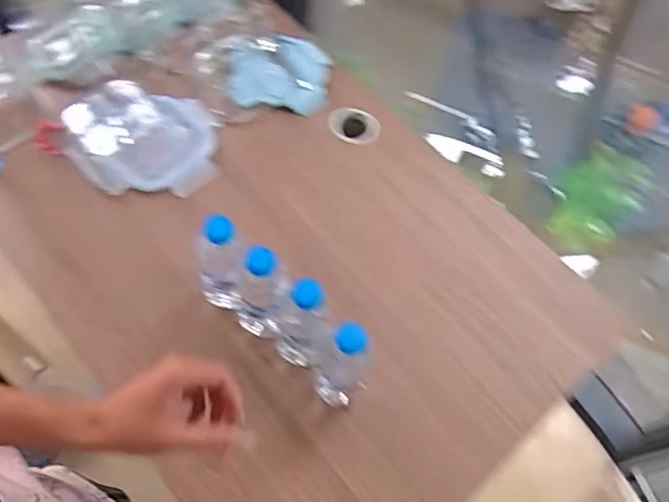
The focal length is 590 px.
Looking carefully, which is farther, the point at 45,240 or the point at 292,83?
the point at 292,83

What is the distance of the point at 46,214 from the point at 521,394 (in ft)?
2.190

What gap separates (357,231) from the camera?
841 mm

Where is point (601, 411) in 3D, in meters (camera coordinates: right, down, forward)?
(0.645, 0.388, 1.439)

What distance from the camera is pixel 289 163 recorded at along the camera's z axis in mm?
874

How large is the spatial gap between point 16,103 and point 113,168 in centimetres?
19.2

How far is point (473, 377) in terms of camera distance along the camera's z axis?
0.760m

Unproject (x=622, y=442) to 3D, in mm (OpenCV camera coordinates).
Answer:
(678, 450, 1400)

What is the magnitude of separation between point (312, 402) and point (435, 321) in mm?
197

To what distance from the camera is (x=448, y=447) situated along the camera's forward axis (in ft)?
2.320

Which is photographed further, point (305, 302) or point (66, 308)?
point (66, 308)

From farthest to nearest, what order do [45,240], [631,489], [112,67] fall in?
[631,489] → [112,67] → [45,240]

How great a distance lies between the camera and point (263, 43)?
940mm

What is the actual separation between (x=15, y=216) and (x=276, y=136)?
1.238 ft

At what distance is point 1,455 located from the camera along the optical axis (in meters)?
0.450

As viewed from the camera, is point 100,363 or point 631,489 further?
point 631,489

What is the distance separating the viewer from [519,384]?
77.5 centimetres

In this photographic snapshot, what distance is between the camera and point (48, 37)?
35.74 inches

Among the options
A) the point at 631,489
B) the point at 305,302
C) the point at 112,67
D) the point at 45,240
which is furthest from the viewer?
the point at 631,489

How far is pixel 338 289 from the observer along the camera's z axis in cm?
78.8

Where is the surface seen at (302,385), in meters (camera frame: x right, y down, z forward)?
(-0.039, 0.167, 0.735)

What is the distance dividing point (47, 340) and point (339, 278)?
640 millimetres

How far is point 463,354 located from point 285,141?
40.3 cm
